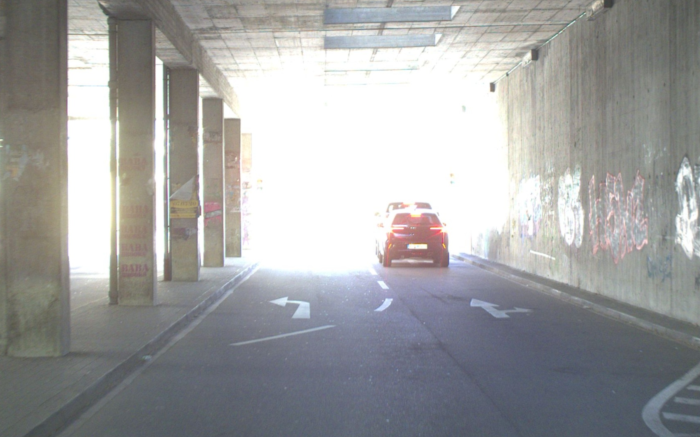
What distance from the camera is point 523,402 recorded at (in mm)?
11276

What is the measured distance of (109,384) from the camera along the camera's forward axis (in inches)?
456

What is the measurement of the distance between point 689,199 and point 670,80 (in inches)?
75.9

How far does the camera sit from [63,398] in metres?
10.5

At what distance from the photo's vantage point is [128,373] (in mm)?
12573

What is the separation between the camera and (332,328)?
713 inches

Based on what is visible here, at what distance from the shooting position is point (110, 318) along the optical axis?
17.8 metres

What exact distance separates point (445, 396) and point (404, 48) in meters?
19.0

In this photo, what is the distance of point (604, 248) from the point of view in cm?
2479

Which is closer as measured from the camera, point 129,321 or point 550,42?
point 129,321

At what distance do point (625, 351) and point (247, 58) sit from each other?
1737 cm

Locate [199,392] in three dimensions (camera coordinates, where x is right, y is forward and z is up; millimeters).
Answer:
(-1224, 11588, -1414)

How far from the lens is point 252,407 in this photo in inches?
425

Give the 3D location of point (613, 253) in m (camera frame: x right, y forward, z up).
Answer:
(4.44, 23.94, -0.59)

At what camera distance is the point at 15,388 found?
10.9 meters

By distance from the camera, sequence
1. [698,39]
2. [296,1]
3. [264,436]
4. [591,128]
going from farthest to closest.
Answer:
1. [591,128]
2. [296,1]
3. [698,39]
4. [264,436]

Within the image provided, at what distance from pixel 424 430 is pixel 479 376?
10.9 ft

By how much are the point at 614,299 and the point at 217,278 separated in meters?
8.67

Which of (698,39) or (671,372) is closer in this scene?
(671,372)

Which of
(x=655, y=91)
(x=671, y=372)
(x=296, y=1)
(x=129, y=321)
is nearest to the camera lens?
(x=671, y=372)

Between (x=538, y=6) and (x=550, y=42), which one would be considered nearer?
(x=538, y=6)

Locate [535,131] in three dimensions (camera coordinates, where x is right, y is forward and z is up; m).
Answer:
(4.36, 33.49, 2.04)

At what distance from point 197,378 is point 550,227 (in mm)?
19286
